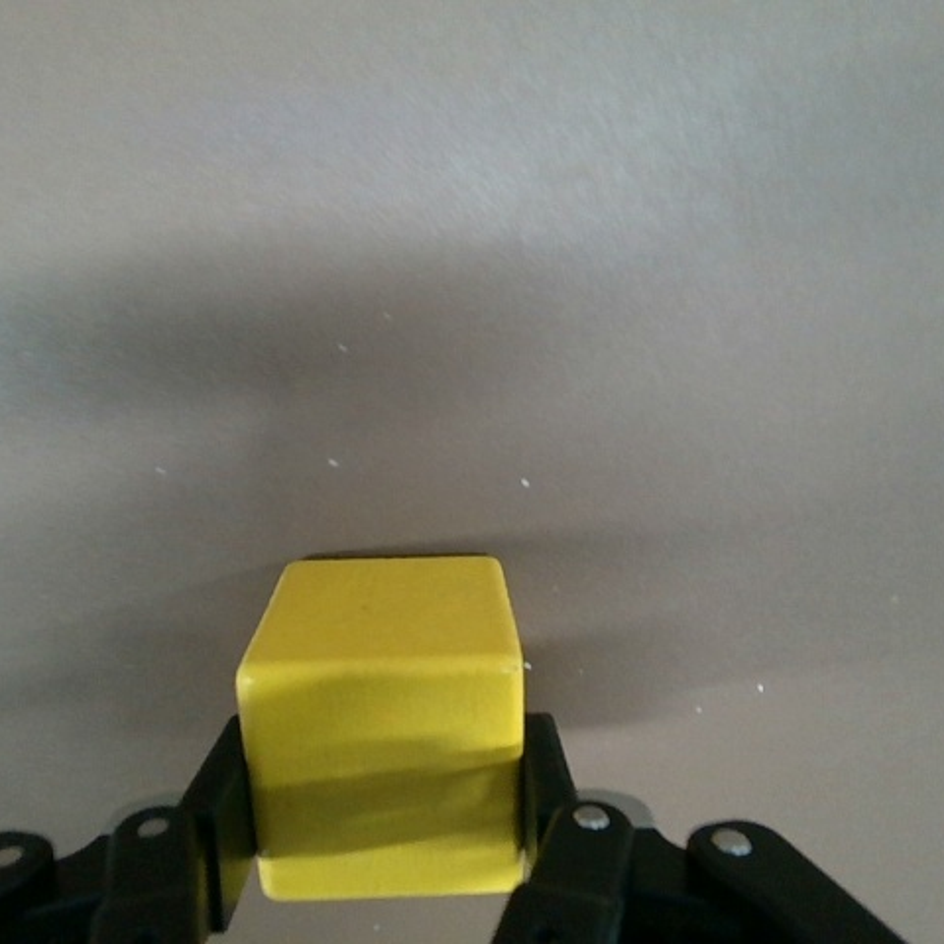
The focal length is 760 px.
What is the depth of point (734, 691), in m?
0.196
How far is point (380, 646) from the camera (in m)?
0.141
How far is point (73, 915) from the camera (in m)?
0.103
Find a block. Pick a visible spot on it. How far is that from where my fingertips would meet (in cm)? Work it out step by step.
Where the fingertips would meet: pixel (391, 752), depth ≈ 16.4 cm
Block: pixel (382, 669), depth ≈ 13.4 cm
Forward = object depth - fingertip depth = 13.4 - 16.4 = -3.0 cm
Right of the fingertips ≈ 0.0 cm
Down from the fingertips ≈ -2.5 cm
Straight-line distance = √(forward² + right² + down²) = √((-3.0)² + 0.0² + (-2.5)²) = 3.9 cm
